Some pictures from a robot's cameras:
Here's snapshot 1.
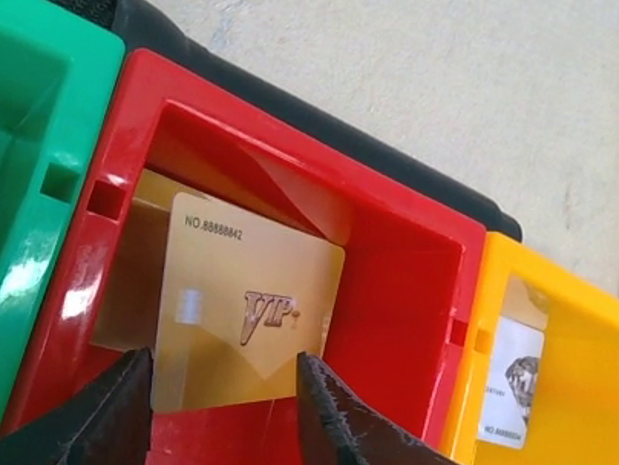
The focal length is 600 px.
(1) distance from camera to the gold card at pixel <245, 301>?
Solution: 6.7 inches
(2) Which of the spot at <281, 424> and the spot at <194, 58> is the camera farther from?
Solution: The spot at <281, 424>
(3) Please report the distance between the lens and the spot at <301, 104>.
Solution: 8.2 inches
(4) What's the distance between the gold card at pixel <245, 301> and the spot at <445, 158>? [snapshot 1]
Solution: 6.3 inches
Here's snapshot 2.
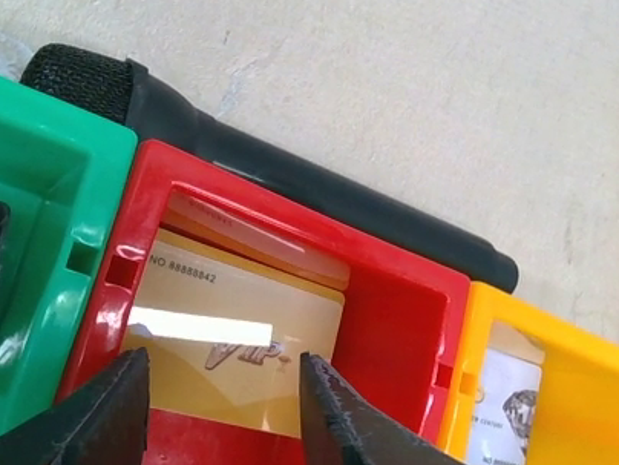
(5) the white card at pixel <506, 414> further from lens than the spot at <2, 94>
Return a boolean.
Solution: True
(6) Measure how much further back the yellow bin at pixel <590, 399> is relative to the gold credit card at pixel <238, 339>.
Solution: 2.5 inches
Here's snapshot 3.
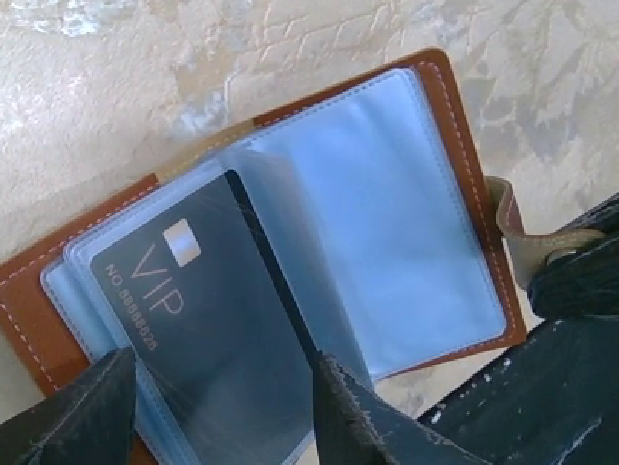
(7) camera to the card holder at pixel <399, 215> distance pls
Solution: 7.2 inches
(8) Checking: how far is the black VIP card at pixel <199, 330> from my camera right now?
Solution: 6.3 inches
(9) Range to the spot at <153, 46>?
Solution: 6.9 inches
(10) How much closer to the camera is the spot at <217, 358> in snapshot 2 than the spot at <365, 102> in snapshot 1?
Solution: 2.5 inches
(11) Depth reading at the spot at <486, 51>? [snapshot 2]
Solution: 13.3 inches
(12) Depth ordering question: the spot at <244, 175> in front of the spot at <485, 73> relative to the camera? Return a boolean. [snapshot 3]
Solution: True
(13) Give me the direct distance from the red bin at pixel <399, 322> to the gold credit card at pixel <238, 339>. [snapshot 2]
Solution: 2.2 inches
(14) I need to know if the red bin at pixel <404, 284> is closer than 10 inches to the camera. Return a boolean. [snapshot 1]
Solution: True
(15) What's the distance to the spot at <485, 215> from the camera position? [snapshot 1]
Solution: 10.3 inches
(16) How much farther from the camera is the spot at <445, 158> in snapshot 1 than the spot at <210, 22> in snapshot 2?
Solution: 1.8 inches
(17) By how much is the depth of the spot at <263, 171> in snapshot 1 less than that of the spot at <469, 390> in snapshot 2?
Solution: 1.6 inches
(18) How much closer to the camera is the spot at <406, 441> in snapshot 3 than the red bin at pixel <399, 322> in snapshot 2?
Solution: 4.8 inches
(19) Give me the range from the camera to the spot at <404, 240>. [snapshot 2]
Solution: 9.7 inches
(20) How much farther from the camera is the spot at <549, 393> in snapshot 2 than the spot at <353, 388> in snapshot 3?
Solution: 6.9 inches
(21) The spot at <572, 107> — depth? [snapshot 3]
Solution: 11.7 inches
